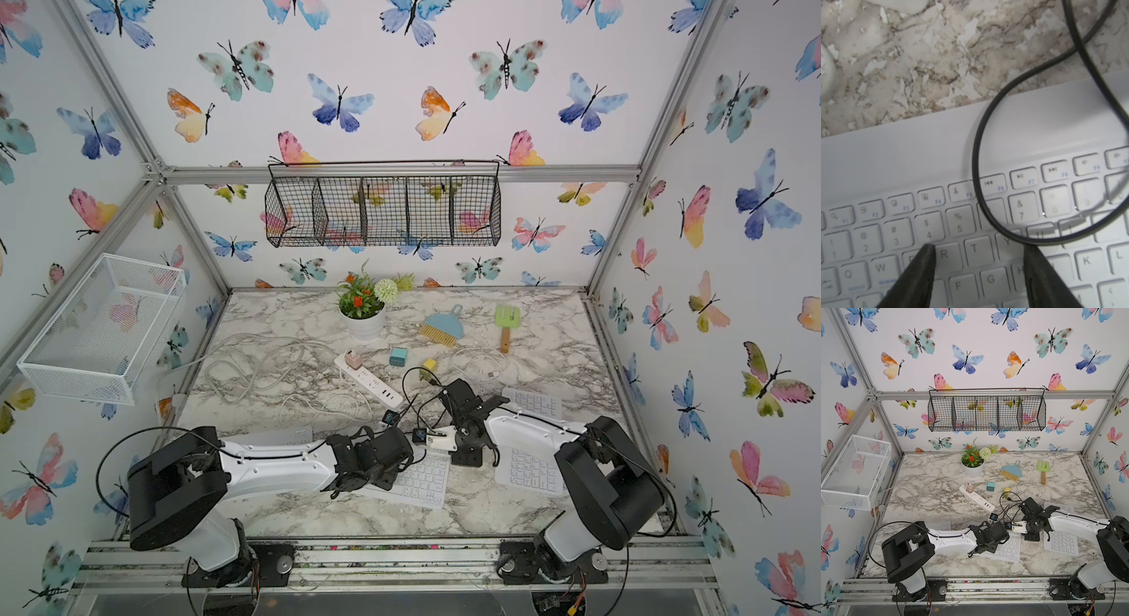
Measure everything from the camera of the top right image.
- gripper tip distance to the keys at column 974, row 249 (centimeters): 0.7
